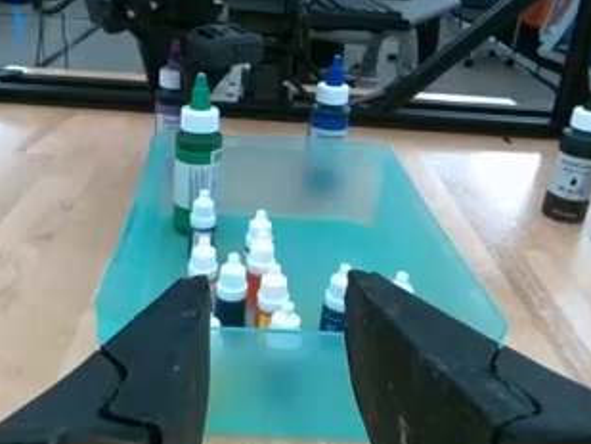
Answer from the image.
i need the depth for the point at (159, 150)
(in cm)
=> About 46.6cm from the camera.
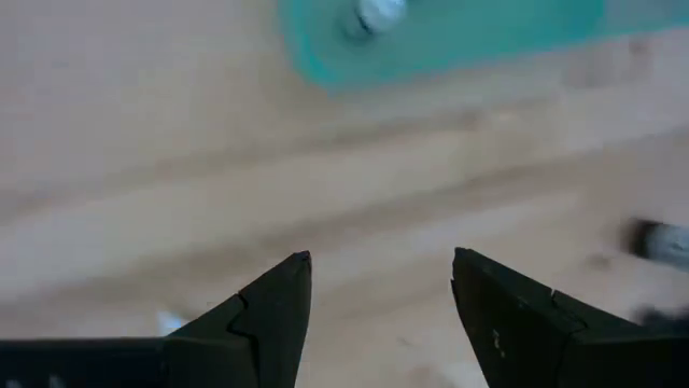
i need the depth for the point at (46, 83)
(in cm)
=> About 16.9cm from the camera.
